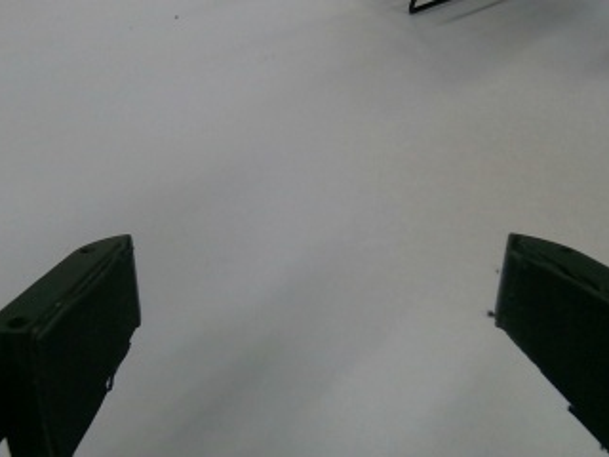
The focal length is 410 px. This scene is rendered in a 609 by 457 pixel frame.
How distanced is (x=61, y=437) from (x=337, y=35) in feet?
1.045

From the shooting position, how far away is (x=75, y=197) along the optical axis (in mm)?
193

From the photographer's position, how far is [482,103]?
0.286m

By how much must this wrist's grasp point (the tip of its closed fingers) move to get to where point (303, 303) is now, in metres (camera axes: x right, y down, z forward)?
(-0.001, 0.025, 0.064)

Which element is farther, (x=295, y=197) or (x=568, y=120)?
(x=568, y=120)

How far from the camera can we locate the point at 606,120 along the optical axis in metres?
0.294

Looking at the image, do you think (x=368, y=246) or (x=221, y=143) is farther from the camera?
(x=221, y=143)

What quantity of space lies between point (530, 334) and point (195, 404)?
0.372 feet

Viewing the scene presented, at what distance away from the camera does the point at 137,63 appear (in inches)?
10.35

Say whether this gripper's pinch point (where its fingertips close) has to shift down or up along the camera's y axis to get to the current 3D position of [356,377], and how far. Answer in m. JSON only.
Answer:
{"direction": "down", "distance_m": 0.051}

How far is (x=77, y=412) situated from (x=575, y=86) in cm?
36.9

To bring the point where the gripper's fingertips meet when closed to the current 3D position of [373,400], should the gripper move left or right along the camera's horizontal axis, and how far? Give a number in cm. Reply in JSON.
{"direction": "right", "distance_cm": 2.5}

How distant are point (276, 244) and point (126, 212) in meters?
0.074

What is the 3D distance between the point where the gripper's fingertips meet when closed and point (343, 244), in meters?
0.088

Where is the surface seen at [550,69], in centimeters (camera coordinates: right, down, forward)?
(18.6, -12.1, 32.7)

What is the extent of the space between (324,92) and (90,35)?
168 mm

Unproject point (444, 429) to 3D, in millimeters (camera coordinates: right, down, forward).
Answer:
(51, 74, 156)

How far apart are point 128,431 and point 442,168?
0.203 metres

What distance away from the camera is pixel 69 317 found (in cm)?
6.4

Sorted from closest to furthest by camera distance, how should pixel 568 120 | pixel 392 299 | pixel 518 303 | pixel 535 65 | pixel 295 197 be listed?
pixel 518 303
pixel 392 299
pixel 295 197
pixel 568 120
pixel 535 65

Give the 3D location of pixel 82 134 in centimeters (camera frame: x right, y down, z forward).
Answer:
(-12.3, -5.2, 21.9)

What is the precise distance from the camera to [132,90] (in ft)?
0.807

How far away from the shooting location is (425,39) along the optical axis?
33.0cm

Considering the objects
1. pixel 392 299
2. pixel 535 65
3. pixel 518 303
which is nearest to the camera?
pixel 518 303

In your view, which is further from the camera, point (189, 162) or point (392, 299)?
point (189, 162)

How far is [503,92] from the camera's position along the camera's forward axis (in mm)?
298

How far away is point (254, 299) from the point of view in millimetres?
176
